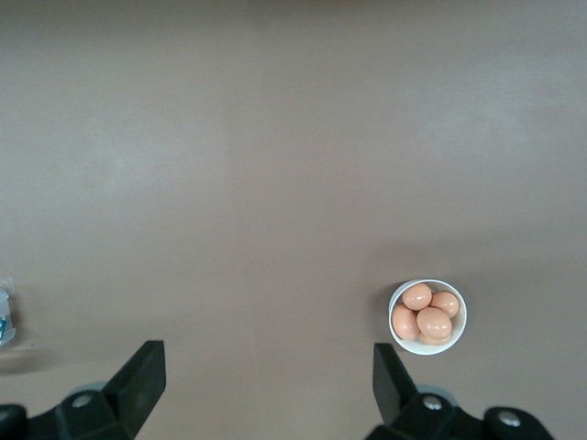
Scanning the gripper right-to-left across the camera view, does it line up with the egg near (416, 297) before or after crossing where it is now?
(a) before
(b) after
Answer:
(a)
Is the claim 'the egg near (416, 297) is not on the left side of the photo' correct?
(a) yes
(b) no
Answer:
(a)
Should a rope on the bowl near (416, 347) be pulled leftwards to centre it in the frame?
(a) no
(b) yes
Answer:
(b)
